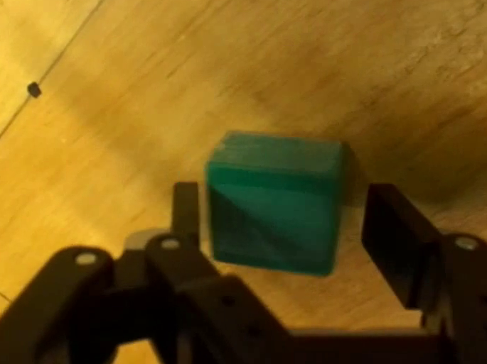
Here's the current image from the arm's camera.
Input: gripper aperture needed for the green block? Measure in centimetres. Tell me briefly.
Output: 4.0 cm, roughly.
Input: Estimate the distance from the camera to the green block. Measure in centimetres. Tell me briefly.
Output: Roughly 15.5 cm.
